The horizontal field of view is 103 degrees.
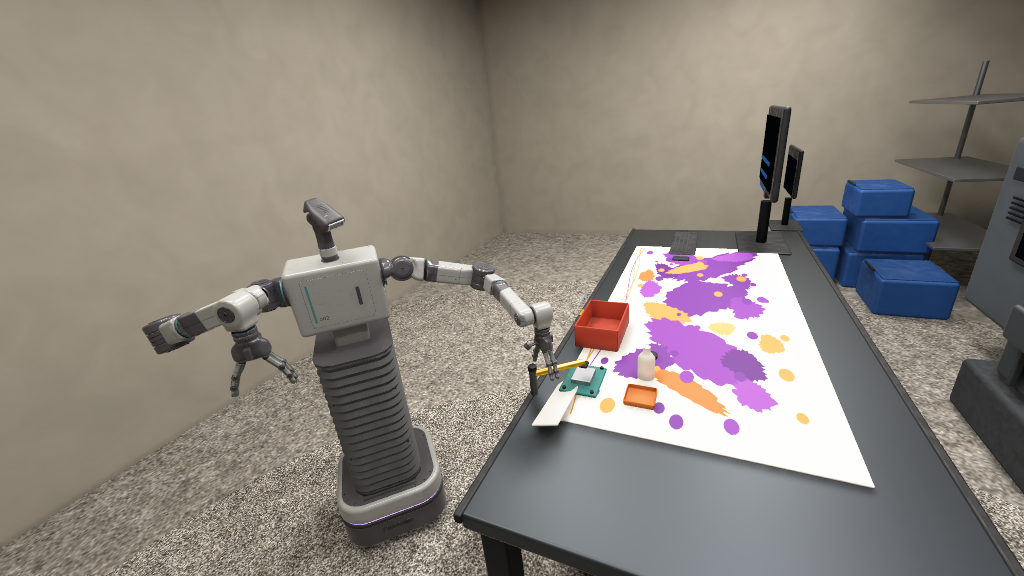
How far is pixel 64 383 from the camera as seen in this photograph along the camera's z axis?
7.452ft

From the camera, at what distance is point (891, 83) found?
4448 mm

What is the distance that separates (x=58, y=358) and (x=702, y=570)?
10.514 ft

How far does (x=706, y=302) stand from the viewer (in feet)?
7.27

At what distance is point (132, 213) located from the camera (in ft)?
8.16

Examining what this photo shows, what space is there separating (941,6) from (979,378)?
13.846ft

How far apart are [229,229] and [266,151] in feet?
2.26

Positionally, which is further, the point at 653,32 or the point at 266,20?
the point at 653,32

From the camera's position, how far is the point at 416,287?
16.455 ft

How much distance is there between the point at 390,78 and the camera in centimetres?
437.7

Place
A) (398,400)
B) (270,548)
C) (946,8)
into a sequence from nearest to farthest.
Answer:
(398,400) < (270,548) < (946,8)

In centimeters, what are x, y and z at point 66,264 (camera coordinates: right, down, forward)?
(-243.6, -12.8, 224.4)

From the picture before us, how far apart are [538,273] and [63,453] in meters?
4.11

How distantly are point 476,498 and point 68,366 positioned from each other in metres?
2.60

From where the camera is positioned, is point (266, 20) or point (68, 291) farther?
point (266, 20)

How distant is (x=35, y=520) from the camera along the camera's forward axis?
2.21 m

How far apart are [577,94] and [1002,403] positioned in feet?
17.14

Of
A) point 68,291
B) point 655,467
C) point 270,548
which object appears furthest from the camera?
point 68,291

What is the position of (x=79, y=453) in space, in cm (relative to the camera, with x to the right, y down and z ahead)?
(-247.5, 94.7, 234.9)

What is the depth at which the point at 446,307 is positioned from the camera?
14.342 feet

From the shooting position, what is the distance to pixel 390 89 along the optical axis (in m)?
4.39

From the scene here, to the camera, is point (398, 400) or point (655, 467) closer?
point (655, 467)

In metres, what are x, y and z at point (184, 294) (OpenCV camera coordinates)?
(-2.210, 0.044, 2.770)
